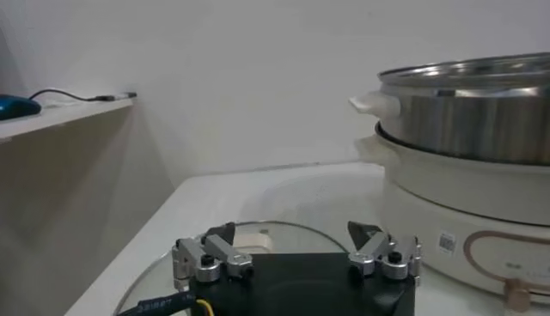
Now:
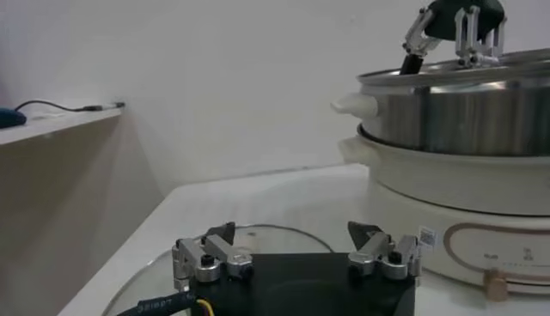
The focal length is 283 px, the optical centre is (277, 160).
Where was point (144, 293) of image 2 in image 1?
[155, 287]
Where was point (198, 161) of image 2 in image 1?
[209, 153]
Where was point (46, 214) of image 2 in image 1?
[58, 201]
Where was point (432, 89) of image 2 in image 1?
[458, 92]
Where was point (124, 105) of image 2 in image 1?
[135, 95]
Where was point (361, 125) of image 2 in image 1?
[379, 124]
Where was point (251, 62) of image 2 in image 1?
[265, 54]
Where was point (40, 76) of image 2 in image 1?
[53, 64]
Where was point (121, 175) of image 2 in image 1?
[132, 165]
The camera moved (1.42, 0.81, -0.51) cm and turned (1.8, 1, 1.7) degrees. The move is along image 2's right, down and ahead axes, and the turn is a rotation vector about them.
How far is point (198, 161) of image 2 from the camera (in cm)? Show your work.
Match in image 1: (209, 153)
Lens distortion: small
With the camera's turn undone = (209, 153) rotated by (-1.8, -1, -1.7) degrees = (204, 164)
Disparity in x = 204 - 198 = 6 px, too small to triangulate
Depth ≈ 70.6 cm
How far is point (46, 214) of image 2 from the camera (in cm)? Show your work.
Match in image 1: (58, 201)
Lens distortion: small
With the camera's turn undone = (58, 201) rotated by (-1.8, -1, -1.7) degrees = (50, 217)
Disparity in x = 50 - 46 = 4 px, too small to triangulate
Depth ≈ 75.8 cm
